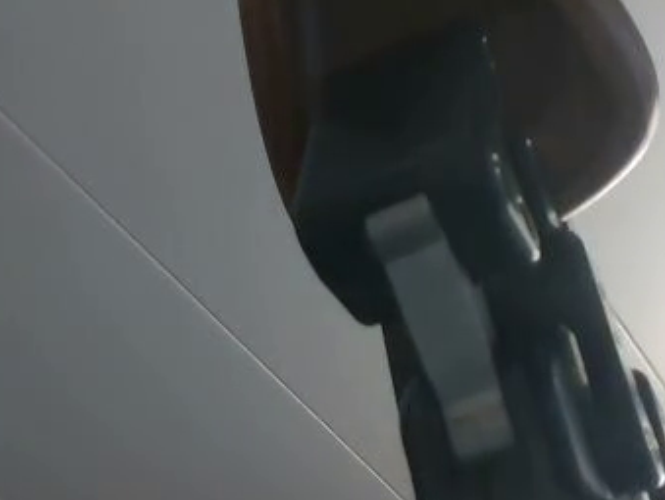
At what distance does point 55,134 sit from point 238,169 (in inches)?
5.87

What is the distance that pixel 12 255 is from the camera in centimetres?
104.6

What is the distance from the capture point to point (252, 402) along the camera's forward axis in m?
1.204

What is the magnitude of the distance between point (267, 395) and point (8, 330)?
0.260 meters

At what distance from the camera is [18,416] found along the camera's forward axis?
118.5 centimetres

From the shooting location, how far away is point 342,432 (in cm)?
125.0

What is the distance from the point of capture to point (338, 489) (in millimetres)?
1317

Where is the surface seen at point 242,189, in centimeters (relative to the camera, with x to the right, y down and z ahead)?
(-7.7, -5.1, 102.3)

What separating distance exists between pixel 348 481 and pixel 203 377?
9.40 inches

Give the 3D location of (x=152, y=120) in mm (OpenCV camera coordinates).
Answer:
(-144, -103, 968)

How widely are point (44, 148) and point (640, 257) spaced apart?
1.948 feet

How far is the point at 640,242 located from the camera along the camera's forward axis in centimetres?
118.7

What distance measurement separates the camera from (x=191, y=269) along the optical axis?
42.37 inches

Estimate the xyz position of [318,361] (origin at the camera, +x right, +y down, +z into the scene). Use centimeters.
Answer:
(-1.4, 11.1, 117.4)

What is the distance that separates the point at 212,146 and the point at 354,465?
455mm

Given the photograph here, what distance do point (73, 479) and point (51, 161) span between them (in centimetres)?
42.2

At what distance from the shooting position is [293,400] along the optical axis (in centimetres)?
120.7

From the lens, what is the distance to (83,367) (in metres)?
1.147
